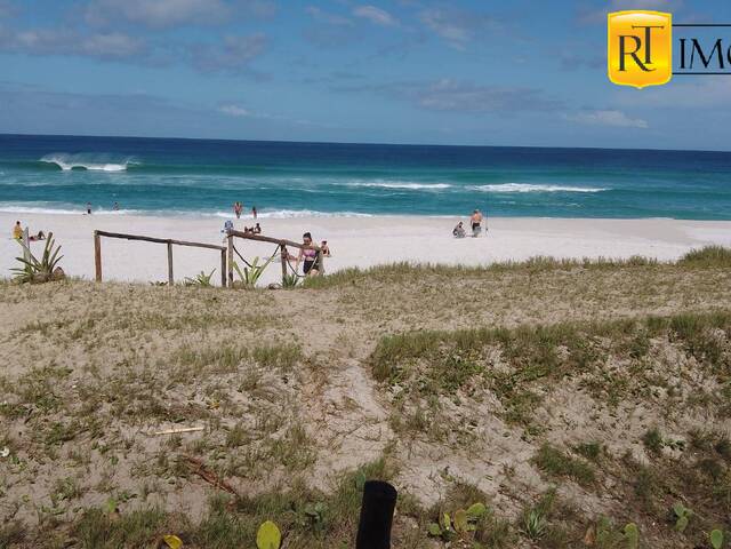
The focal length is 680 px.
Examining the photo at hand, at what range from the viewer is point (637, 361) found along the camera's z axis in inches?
344

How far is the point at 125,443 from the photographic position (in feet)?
22.0

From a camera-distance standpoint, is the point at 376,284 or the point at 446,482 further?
the point at 376,284

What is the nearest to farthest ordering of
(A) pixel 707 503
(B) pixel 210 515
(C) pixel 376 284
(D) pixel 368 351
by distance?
(B) pixel 210 515
(A) pixel 707 503
(D) pixel 368 351
(C) pixel 376 284

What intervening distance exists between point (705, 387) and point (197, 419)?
620 centimetres

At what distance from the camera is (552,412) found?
7.89 m

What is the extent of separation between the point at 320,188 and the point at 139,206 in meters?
18.9

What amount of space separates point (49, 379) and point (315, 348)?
123 inches

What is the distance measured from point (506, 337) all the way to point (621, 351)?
4.98 ft

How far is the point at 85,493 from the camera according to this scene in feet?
19.9

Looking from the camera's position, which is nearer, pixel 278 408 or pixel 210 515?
pixel 210 515

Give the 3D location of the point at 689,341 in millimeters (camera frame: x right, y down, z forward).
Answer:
(4342, 896, 9141)

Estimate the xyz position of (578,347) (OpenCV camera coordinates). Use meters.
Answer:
(2.75, 0.94, 8.80)

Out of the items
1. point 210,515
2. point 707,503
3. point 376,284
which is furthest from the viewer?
point 376,284

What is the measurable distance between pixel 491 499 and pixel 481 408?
139 cm

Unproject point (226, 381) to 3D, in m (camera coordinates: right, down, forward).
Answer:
(-1.58, 1.21, 7.75)

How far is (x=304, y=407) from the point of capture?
752cm

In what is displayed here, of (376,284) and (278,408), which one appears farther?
(376,284)

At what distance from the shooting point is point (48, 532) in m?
5.58

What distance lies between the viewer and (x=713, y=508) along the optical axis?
22.7 ft

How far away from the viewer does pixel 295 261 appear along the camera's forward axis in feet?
73.5

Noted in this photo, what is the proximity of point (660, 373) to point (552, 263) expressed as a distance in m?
5.93

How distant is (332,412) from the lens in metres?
7.49
